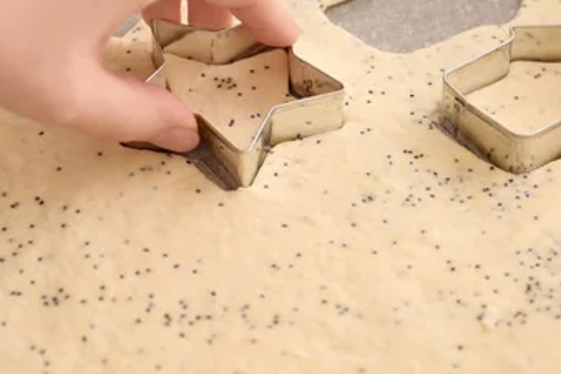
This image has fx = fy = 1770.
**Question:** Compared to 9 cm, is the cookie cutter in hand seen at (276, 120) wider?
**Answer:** no

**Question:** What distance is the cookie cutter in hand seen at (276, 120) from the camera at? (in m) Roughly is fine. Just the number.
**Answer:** 0.53

